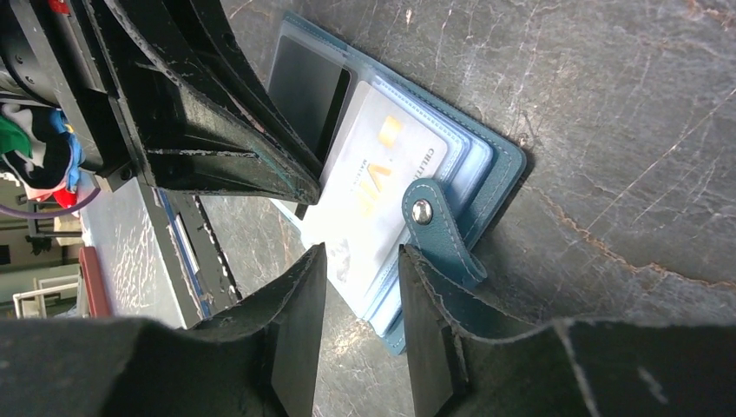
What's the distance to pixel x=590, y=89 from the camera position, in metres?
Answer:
~0.108 metres
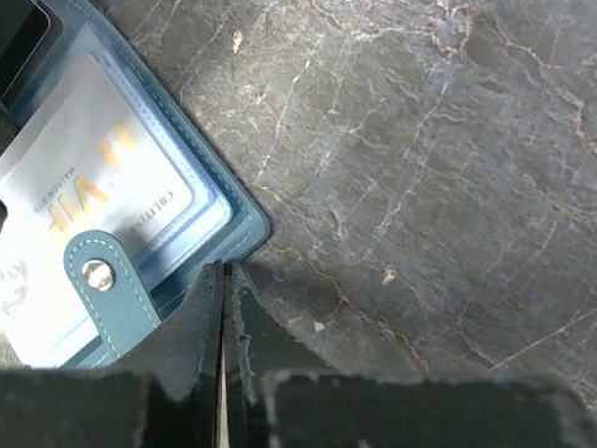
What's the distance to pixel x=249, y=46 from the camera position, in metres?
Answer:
~0.139 metres
